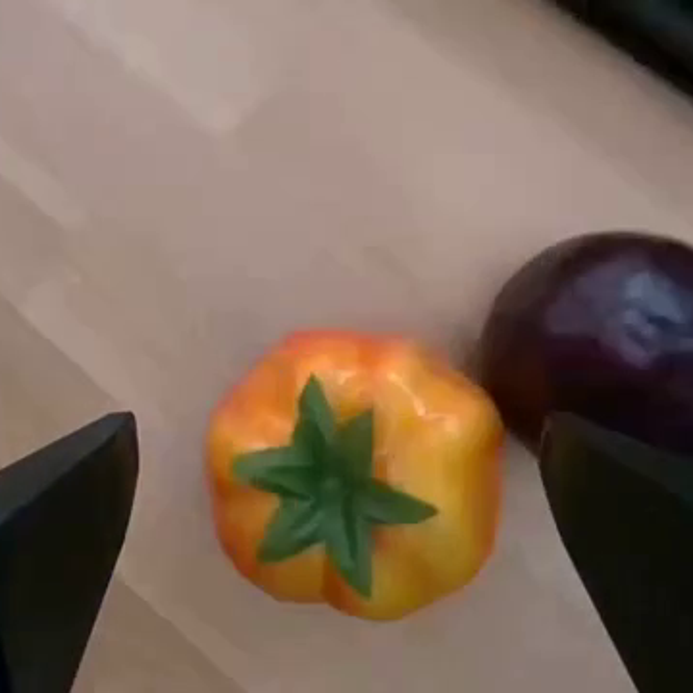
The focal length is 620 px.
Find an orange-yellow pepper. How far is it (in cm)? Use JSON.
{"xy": [353, 472], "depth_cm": 14.5}
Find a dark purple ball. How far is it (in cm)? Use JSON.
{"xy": [626, 341], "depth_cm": 14.6}
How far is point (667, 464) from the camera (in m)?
0.082
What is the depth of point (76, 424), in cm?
22.3
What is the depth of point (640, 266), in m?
0.150
